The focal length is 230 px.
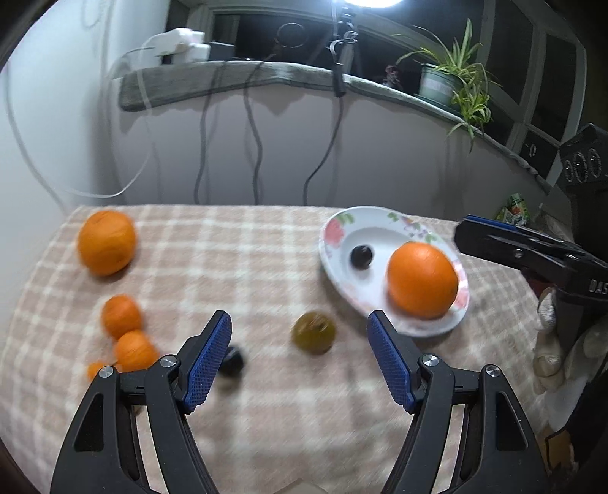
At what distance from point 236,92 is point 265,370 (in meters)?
0.42

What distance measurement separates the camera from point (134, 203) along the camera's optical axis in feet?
1.46

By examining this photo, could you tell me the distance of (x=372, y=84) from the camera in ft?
1.14

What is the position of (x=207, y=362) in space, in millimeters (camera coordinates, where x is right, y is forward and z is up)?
(-37, 80, -44)

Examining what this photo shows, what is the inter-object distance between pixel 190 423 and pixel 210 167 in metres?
0.45

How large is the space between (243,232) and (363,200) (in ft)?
1.22

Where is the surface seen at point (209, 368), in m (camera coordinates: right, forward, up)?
(-0.037, 0.081, -0.047)

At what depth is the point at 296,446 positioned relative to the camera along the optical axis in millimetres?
118

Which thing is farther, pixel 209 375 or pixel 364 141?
pixel 364 141

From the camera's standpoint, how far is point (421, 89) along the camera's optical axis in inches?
17.70

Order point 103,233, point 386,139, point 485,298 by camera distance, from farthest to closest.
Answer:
point 386,139 → point 485,298 → point 103,233

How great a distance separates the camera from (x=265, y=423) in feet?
0.42

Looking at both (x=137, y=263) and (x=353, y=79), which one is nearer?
(x=137, y=263)

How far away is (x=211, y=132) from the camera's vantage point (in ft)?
1.25

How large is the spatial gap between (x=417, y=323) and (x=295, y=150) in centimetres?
39.0

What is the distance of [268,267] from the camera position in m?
0.23

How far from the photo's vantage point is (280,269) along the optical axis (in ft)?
0.77

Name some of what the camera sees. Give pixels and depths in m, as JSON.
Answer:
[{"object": "dark fruit", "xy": [232, 361], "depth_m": 0.144}, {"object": "beige checked cloth", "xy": [247, 266], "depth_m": 0.231}, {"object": "potted plant", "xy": [440, 83], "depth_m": 0.388}, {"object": "green fruit", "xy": [313, 332], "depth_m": 0.163}, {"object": "plate", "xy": [342, 235], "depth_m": 0.255}]
